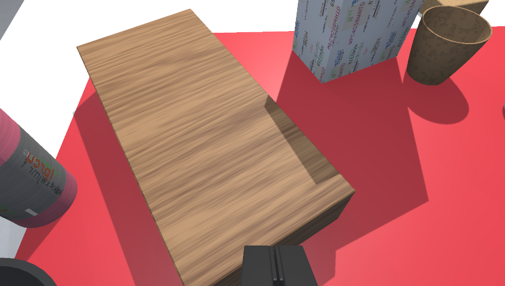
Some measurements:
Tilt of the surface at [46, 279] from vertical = 90 degrees
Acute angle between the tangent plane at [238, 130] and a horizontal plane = 0 degrees
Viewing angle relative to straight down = 35 degrees
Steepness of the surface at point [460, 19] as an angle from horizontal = 84 degrees
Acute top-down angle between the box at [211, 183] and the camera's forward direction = 32 degrees
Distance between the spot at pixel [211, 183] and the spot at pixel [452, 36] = 9.9 inches
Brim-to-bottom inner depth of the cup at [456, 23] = 1.9 inches
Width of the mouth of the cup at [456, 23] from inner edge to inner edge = 1.9 inches
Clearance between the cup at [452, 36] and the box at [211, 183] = 5.5 inches
